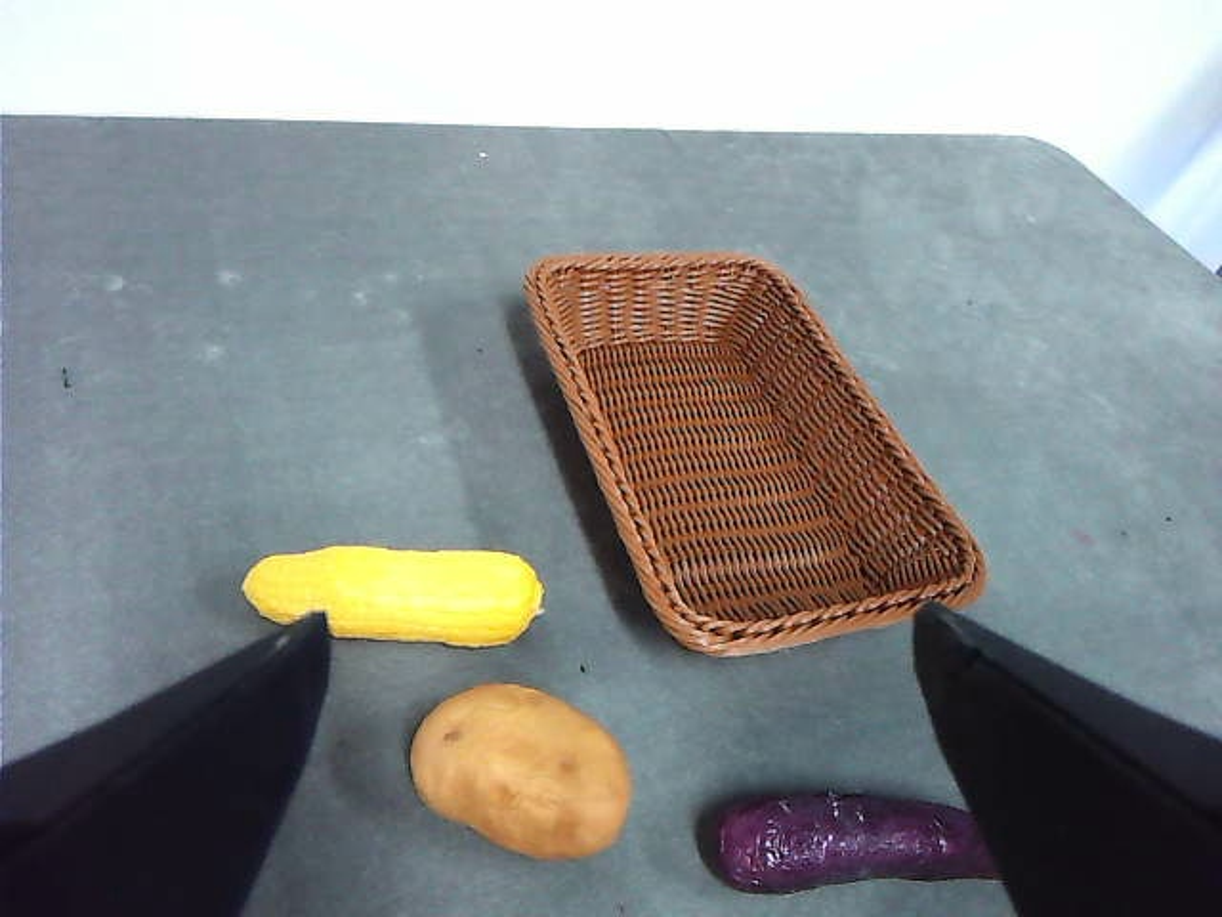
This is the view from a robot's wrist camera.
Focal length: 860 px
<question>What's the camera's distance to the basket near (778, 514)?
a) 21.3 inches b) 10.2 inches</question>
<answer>a</answer>
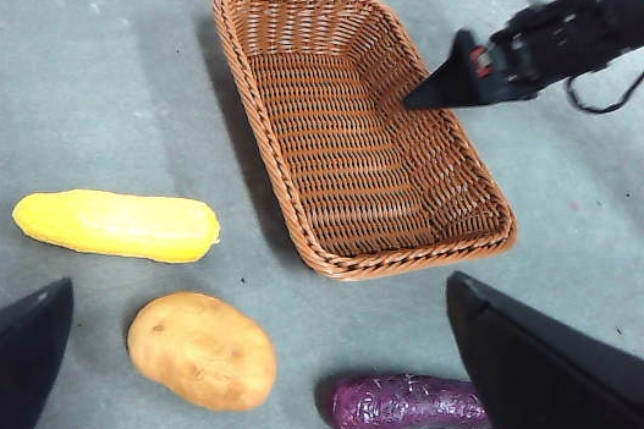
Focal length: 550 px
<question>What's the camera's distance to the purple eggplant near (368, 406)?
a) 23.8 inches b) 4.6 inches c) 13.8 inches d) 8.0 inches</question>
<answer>c</answer>
